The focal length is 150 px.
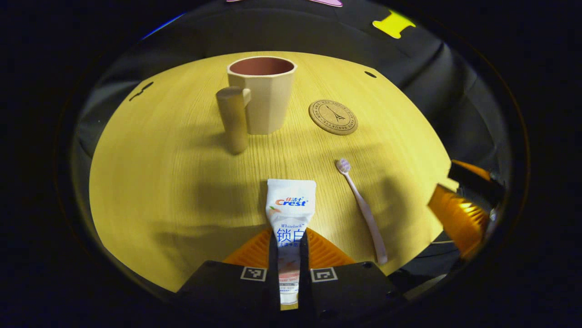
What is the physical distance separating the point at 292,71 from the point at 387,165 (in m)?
0.223

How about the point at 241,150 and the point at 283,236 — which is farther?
the point at 241,150

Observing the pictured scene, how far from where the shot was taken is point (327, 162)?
0.657 feet

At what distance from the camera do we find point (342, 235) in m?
0.162

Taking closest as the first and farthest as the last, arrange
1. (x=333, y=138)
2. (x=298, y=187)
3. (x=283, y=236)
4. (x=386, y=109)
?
(x=283, y=236)
(x=298, y=187)
(x=333, y=138)
(x=386, y=109)

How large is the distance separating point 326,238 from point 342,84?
0.386 meters

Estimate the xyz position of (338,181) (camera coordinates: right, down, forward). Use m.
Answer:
(0.066, 0.020, 0.191)

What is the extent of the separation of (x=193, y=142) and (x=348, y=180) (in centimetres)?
23.5

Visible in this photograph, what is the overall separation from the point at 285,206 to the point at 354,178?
120 millimetres

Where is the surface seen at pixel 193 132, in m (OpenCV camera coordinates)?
(-0.152, -0.063, 0.189)

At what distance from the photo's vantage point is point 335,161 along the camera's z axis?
0.665 ft

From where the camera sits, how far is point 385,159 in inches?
8.69

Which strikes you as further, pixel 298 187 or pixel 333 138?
pixel 333 138

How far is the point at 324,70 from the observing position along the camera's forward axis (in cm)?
32.4

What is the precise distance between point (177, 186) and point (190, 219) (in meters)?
0.055

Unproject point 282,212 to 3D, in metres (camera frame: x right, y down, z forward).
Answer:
(-0.007, 0.046, 0.128)

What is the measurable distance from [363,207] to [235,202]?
0.547 ft

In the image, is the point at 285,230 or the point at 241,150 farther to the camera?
the point at 241,150

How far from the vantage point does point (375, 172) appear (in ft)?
0.676

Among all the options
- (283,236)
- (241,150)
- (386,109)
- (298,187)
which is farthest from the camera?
(386,109)

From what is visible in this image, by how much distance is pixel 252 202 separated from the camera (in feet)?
0.536

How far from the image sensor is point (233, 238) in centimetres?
14.2

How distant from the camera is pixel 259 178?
17.7 centimetres
